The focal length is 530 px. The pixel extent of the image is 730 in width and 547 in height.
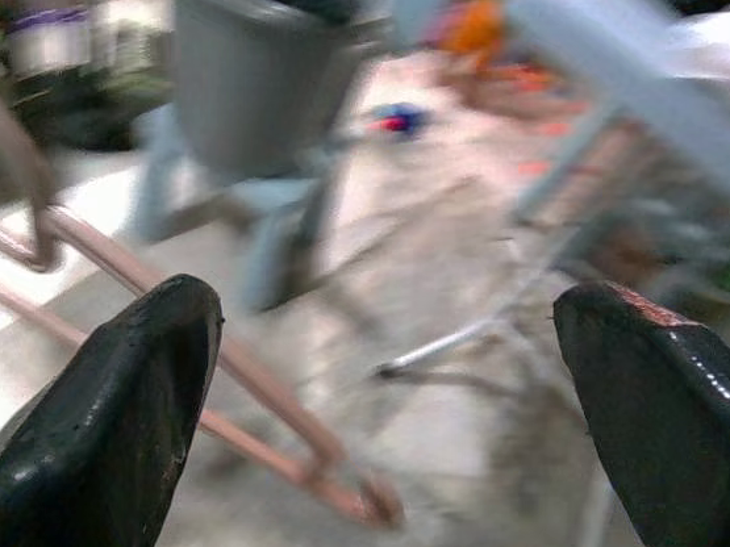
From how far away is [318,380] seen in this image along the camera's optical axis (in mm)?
1021

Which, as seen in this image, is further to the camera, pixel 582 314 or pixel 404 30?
pixel 404 30

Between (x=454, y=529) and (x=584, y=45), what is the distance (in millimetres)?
776

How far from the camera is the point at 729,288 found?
0.951 meters

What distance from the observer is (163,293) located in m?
0.083

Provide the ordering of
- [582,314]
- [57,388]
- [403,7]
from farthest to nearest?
[403,7]
[582,314]
[57,388]

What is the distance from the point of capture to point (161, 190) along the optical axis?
3.248 feet

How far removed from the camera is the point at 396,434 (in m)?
1.001

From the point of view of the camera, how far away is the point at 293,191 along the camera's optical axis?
36.31 inches

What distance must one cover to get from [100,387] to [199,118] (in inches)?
33.00

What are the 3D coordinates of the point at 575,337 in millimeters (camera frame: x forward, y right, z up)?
(97, 38, -11)

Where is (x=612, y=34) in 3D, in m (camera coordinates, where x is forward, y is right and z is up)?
(0.512, 0.236, 0.229)

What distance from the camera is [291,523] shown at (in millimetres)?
855

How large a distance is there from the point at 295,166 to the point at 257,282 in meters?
0.226

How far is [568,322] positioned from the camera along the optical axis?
0.099m

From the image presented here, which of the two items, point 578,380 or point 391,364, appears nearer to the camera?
point 578,380

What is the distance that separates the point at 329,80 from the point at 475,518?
0.788m

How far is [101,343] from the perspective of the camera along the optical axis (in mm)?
69

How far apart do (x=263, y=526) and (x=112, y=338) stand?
87.4cm

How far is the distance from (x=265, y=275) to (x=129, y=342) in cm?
93.4

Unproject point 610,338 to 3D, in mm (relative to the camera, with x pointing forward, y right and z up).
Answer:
(84, 38, -10)

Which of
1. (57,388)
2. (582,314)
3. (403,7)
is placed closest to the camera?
(57,388)
